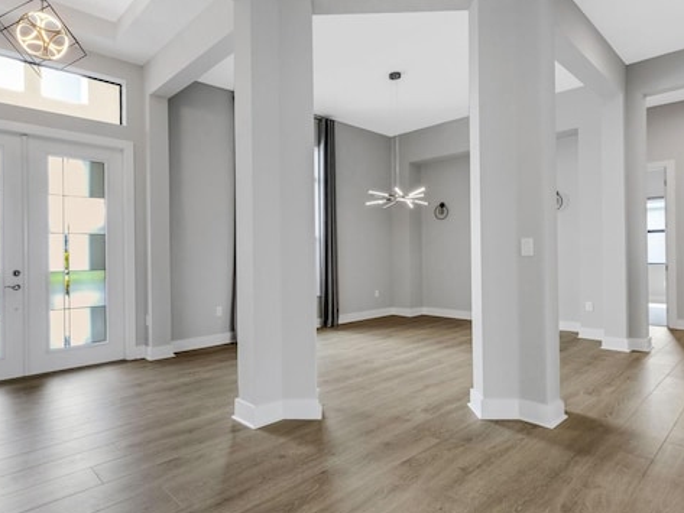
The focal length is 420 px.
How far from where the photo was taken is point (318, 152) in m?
6.58

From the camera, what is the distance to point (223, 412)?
9.82 ft

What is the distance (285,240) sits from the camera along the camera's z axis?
2.88m

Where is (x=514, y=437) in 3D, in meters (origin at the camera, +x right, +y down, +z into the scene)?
(1.03, 1.08, 2.59)

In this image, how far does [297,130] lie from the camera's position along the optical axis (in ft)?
9.46

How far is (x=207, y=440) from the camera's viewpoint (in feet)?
8.40

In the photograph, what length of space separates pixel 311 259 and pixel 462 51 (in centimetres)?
307

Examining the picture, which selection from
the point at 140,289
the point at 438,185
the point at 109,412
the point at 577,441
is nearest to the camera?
the point at 577,441

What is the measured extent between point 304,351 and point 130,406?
4.62 feet

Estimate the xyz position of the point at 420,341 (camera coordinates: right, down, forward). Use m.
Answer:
(0.97, 1.07, 5.38)

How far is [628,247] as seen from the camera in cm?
483

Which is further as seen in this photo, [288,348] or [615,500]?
[288,348]

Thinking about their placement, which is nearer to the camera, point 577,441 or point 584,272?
point 577,441

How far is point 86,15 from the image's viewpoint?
154 inches

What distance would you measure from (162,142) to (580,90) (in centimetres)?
520

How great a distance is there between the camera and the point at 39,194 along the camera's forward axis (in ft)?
13.1

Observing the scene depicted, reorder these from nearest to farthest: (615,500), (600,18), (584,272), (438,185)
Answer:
(615,500) < (600,18) < (584,272) < (438,185)

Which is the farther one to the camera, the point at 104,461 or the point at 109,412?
the point at 109,412

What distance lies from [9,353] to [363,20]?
4.44 metres

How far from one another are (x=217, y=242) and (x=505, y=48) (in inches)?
150

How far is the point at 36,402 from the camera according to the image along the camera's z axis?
3.20m

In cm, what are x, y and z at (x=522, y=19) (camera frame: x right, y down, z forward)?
(122, -160, 289)

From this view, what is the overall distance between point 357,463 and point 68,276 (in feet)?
11.6
